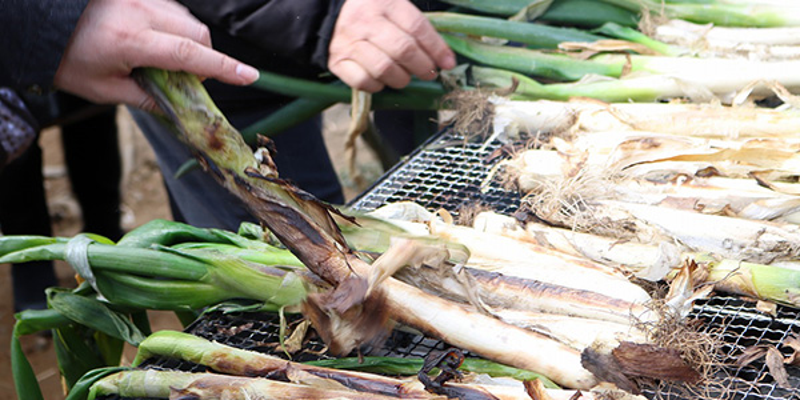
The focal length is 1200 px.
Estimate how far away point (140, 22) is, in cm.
93.8
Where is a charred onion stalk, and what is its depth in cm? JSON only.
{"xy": [336, 254], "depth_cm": 85.8}
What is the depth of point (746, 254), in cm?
91.5
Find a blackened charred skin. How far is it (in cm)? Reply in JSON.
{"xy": [654, 363], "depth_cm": 78.4}
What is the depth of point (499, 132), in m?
1.180
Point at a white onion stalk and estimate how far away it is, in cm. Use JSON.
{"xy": [526, 296], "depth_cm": 88.6}
